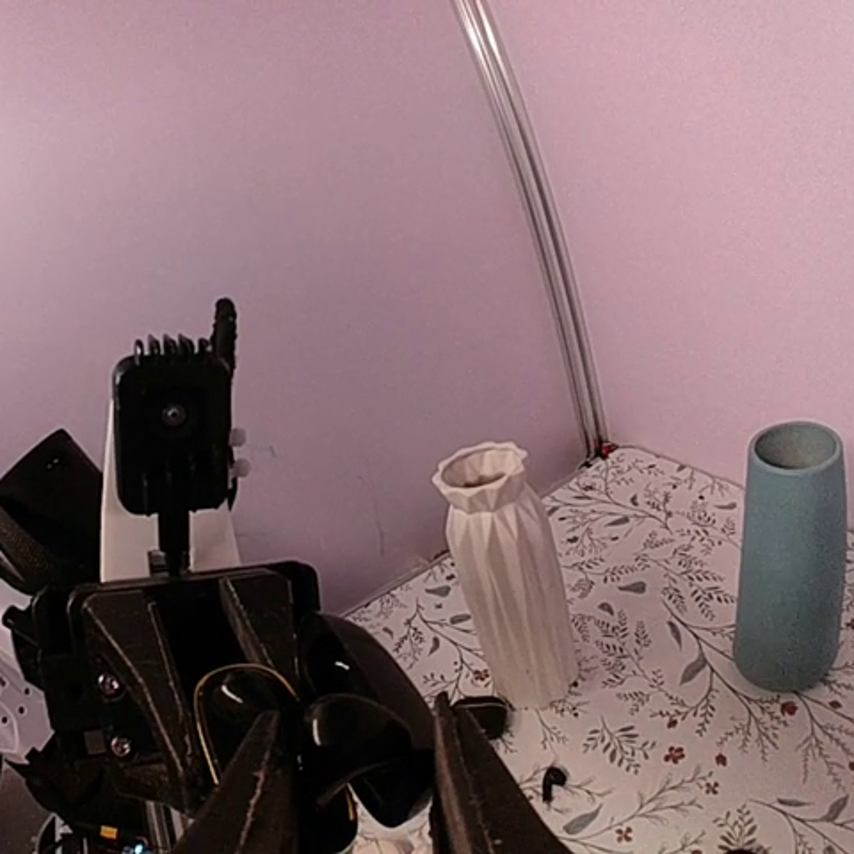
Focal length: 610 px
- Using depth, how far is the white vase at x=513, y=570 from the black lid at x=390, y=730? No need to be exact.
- 35 centimetres
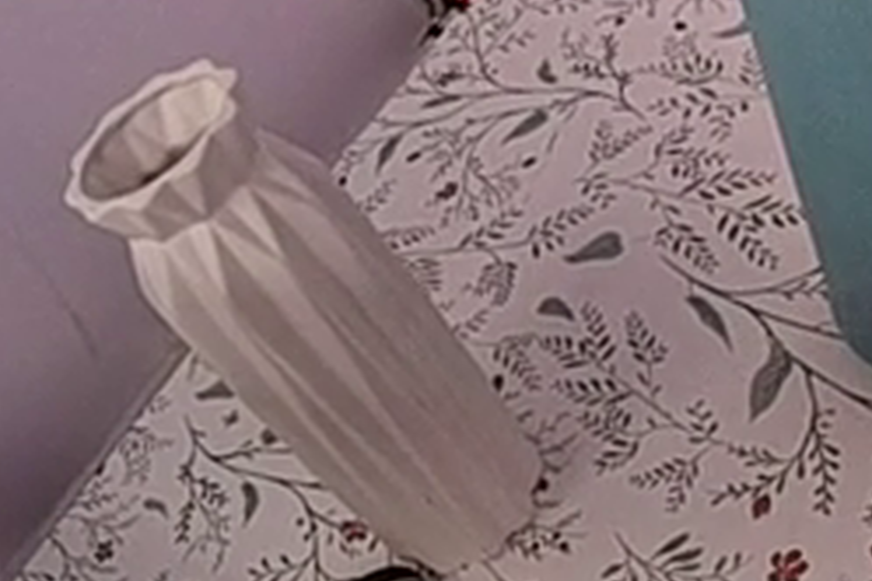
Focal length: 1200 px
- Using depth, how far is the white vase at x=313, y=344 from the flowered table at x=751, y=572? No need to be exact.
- 19 centimetres
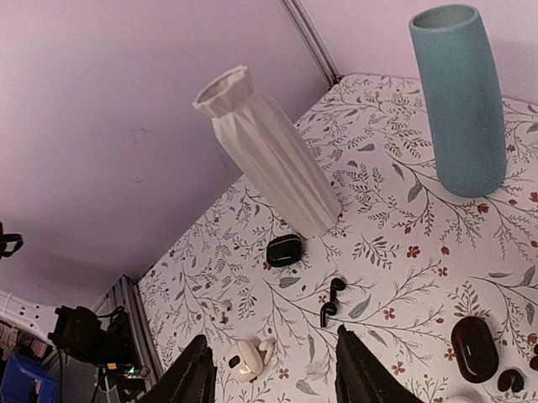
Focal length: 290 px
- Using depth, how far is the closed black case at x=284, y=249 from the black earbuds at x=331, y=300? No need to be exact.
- 10 centimetres
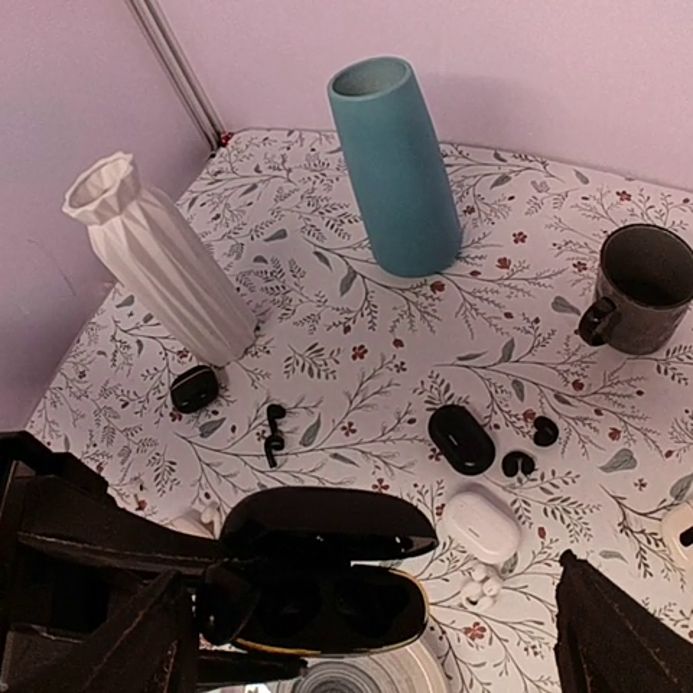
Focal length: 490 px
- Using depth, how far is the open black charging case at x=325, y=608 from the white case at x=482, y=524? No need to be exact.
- 27 centimetres
